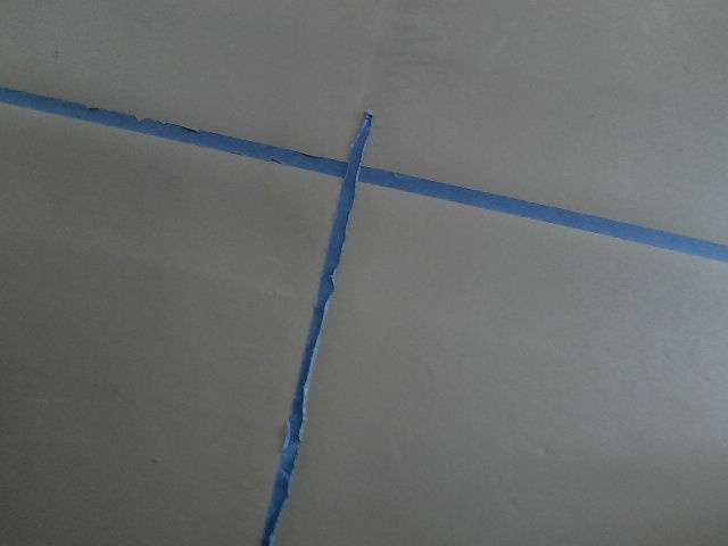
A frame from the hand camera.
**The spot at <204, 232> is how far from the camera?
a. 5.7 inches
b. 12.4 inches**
b

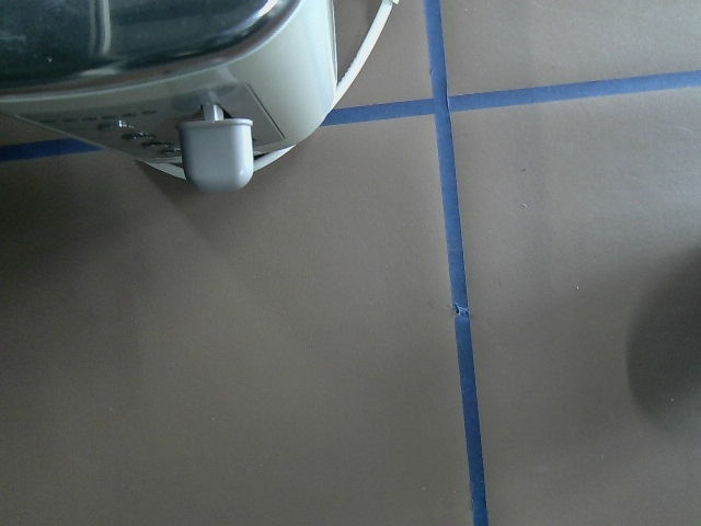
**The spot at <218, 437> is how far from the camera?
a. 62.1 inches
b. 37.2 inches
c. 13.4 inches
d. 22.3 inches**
c

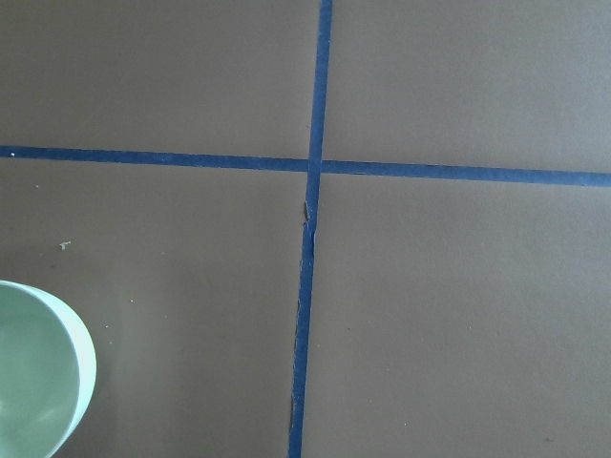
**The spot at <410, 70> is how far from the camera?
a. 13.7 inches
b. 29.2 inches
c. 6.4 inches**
a

